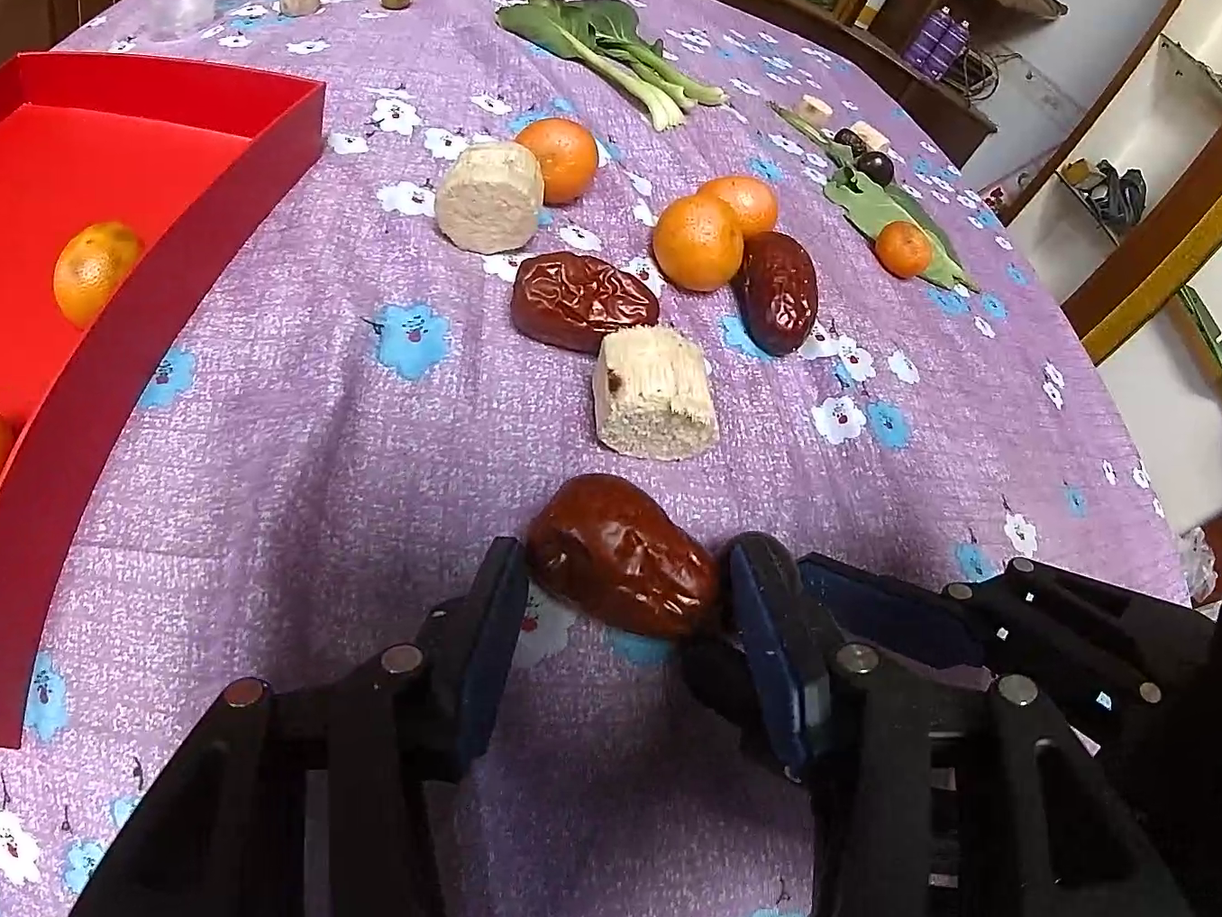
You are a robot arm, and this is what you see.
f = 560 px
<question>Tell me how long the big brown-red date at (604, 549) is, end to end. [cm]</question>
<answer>4 centimeters</answer>
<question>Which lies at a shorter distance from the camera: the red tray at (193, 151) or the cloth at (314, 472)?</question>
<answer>The cloth</answer>
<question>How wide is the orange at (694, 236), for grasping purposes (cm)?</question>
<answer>3 centimeters</answer>
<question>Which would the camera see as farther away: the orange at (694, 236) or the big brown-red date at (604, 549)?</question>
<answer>The orange</answer>
